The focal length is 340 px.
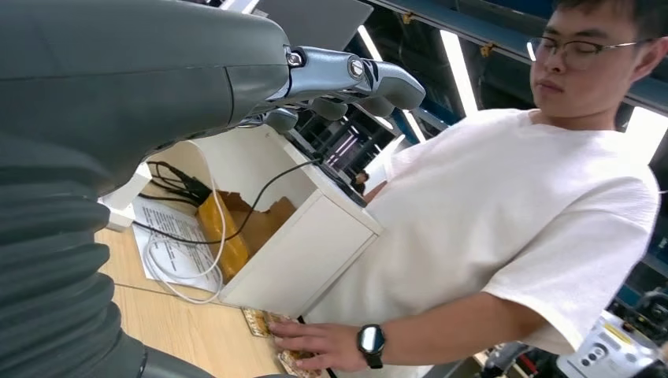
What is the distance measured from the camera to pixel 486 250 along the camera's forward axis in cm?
58.7

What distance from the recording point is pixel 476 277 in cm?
59.2

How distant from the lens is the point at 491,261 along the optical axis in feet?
1.916
